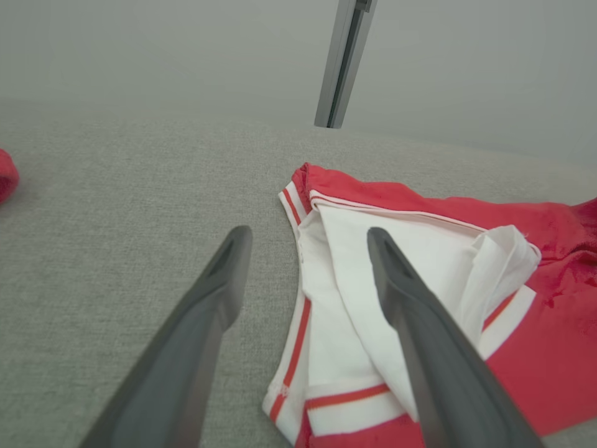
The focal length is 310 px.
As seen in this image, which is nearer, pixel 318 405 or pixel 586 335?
pixel 318 405

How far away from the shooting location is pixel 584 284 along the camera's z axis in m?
0.204

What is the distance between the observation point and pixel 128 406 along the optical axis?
0.057 metres

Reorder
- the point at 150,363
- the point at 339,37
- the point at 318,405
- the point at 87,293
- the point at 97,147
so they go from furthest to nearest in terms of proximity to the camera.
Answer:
1. the point at 339,37
2. the point at 97,147
3. the point at 87,293
4. the point at 318,405
5. the point at 150,363

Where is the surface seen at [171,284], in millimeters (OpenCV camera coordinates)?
(-70, 33, 174)

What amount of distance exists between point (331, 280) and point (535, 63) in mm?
739

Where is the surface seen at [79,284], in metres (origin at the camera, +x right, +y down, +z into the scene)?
(-0.115, 0.032, 0.168)

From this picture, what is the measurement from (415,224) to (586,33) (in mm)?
723

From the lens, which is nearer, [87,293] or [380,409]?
[380,409]

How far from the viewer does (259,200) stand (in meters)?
0.239

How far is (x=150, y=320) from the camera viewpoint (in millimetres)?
159

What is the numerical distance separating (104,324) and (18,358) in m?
0.035

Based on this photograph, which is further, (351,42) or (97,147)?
(351,42)

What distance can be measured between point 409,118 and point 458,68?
0.137m

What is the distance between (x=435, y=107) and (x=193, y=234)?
650 mm

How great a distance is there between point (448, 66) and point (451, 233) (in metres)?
0.542

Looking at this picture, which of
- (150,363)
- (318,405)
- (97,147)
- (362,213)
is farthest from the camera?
(97,147)

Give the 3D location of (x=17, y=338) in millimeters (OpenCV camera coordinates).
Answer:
(-129, 53, 144)

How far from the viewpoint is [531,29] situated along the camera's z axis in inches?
21.66

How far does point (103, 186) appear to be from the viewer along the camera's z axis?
0.228 metres

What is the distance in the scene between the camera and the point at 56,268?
17.3 centimetres

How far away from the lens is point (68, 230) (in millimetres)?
193

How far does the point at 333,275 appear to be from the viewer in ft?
0.603
